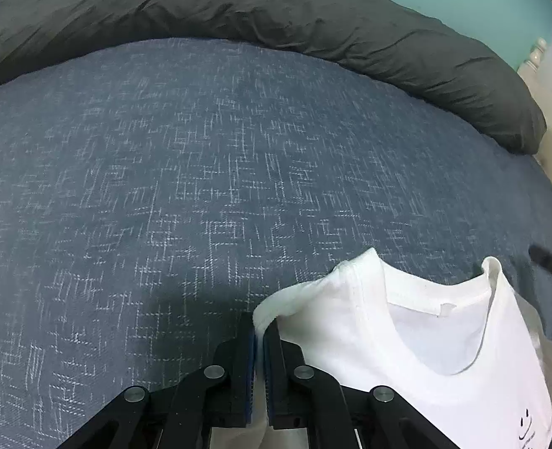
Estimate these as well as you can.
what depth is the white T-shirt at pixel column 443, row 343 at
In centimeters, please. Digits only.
16.0
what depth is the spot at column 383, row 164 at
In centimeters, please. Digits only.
24.6
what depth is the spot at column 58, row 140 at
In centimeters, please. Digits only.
15.9
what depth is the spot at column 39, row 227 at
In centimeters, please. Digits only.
11.8
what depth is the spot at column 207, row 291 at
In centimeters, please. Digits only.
12.9
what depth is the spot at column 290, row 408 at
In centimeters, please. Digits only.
6.7
